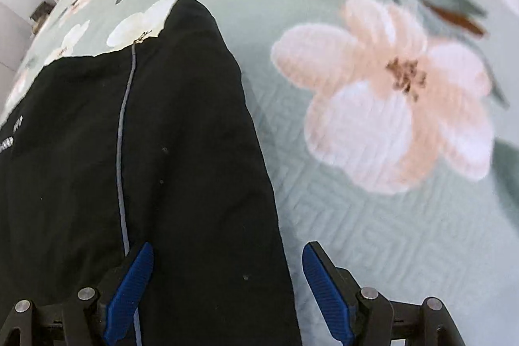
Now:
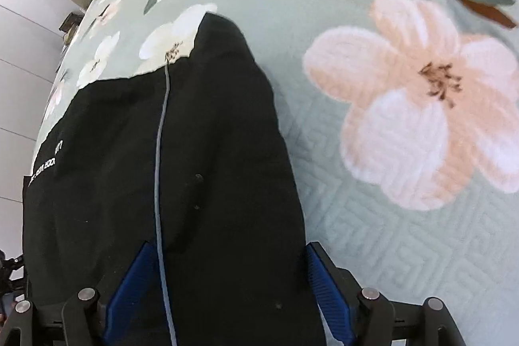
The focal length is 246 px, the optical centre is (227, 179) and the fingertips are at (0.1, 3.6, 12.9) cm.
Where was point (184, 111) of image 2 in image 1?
[151, 87]
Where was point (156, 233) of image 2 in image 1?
[119, 207]
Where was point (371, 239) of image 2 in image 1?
[336, 221]
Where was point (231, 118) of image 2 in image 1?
[200, 94]
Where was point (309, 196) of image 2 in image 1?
[272, 178]
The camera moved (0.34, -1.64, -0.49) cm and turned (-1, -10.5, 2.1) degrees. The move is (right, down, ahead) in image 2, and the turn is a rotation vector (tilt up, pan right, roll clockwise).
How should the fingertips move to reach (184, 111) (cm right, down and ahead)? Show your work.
Match in image 1: (151, 87)
Lens distortion: too large to triangulate
Depth ≈ 17.2 cm
Right of the camera ≈ -3.1 cm
Down from the camera ≈ -4.9 cm
Offset = (right, down, depth) - fingertips = (-3.1, -4.9, 17.2) - (0.1, 3.6, 12.9) = (-3.2, -8.5, 4.3) cm
Would the fingertips close on that exact spot? no
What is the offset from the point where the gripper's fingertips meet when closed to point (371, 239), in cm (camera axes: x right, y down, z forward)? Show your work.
Match in image 1: (336, 221)
Lens distortion: too large to triangulate
Depth ≈ 13.1 cm
Right of the camera ≈ 9.0 cm
Down from the camera ≈ 3.8 cm
Offset = (right, down, depth) - fingertips = (9.0, 3.8, 13.1) - (0.1, 3.6, 12.9) = (8.9, 0.2, 0.2) cm
Would the fingertips close on that exact spot? no
